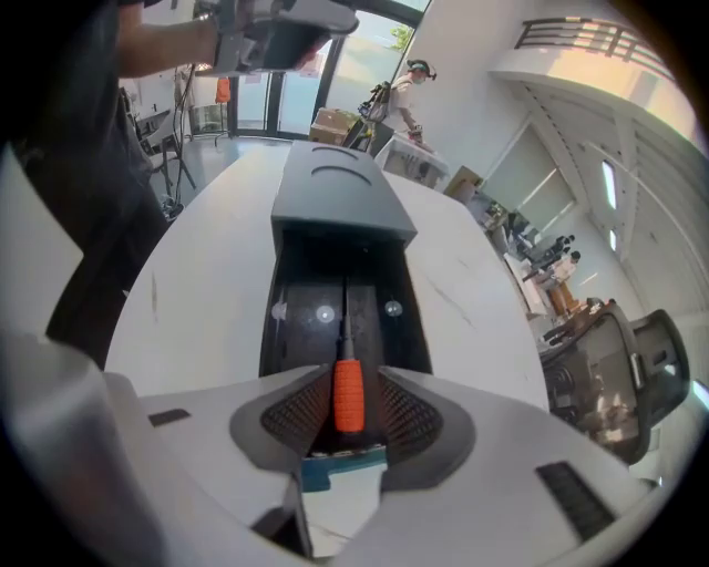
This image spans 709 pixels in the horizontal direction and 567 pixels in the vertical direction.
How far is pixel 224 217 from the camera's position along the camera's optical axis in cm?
20.3

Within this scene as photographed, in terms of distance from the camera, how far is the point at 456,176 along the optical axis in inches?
105.63

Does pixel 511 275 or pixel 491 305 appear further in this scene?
pixel 511 275

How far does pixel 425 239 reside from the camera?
31.9cm

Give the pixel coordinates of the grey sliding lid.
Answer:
(338, 205)

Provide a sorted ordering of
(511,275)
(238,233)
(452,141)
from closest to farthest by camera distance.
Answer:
(238,233), (511,275), (452,141)

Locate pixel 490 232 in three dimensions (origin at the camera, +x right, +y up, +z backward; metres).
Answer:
(3.675, 1.415, -3.755)

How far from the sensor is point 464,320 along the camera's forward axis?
237mm

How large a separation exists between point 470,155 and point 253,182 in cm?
378.3

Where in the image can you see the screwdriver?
(348, 399)

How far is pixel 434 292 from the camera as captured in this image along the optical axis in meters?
0.248

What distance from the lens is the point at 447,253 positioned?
0.318 meters

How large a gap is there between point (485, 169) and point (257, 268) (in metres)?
4.194

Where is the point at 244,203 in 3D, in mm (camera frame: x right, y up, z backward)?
(-184, 132, -229)

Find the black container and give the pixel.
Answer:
(274, 332)

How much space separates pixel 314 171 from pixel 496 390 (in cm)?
42.1

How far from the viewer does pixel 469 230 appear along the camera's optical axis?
1.370 ft

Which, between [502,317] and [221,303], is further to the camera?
[502,317]

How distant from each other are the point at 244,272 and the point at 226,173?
0.272 m

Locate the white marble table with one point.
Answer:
[211, 255]

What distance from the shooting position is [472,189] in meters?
2.493
